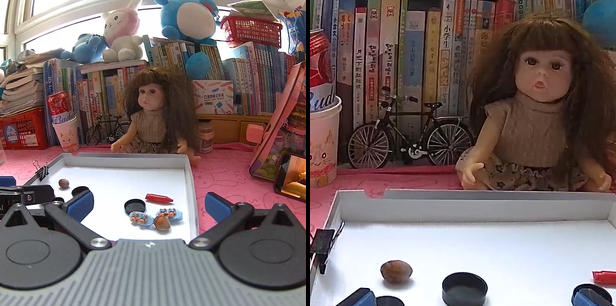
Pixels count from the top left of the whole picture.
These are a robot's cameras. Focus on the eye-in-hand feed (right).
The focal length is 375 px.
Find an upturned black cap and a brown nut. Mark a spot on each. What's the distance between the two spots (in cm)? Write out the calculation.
Upturned black cap: at (464, 290), depth ≈ 28.1 cm
Brown nut: at (396, 272), depth ≈ 28.0 cm
Difference in the image plane ≈ 5.4 cm
Depth difference = 28.1 − 28.0 = 0.1 cm
Straight-line distance = √(difference in the image plane² + depth difference²) = √(5.4² + 0.1²) = 5.4 cm
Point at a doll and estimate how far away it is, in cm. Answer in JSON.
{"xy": [542, 109], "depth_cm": 42.4}
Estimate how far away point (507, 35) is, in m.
0.40
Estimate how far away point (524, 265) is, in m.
0.33
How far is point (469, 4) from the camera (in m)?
0.46
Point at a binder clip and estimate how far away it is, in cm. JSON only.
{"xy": [323, 241], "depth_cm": 26.9}
